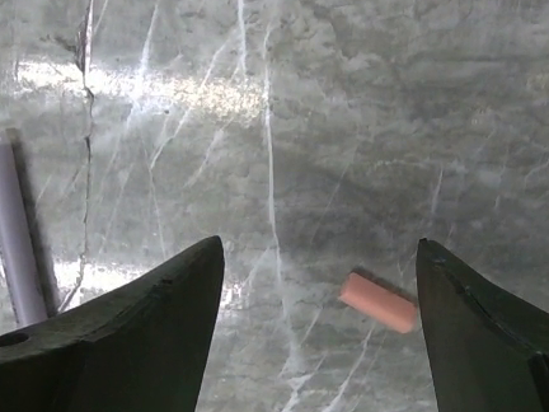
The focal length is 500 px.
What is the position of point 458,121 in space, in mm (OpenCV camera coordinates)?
(70, -32, 184)

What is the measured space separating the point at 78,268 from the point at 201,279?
0.102 meters

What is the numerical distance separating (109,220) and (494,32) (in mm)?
166

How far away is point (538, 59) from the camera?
6.94 inches

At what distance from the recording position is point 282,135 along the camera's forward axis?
19.3 cm

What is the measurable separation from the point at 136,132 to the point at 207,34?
0.046 m

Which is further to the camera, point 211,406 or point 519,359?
point 211,406

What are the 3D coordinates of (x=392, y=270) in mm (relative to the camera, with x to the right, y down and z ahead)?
(47, 26, 198)

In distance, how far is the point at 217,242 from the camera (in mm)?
151

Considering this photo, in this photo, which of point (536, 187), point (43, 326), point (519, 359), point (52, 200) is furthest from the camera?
point (52, 200)

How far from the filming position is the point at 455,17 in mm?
177

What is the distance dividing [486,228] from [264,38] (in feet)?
0.371

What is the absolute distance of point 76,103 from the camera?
0.653ft

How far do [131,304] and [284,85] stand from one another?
0.115m

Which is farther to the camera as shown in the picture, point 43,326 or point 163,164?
point 163,164

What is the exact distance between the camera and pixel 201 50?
0.190m

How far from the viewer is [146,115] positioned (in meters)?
0.197

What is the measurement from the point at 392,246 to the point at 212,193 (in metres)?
0.074

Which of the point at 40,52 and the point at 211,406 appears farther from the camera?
the point at 211,406

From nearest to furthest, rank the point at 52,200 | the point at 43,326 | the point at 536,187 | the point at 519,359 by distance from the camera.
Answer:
the point at 519,359 → the point at 43,326 → the point at 536,187 → the point at 52,200

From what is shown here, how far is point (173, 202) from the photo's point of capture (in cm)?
20.3

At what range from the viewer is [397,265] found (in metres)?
0.198

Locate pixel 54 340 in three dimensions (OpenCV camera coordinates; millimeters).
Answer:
(-33, 20, 80)
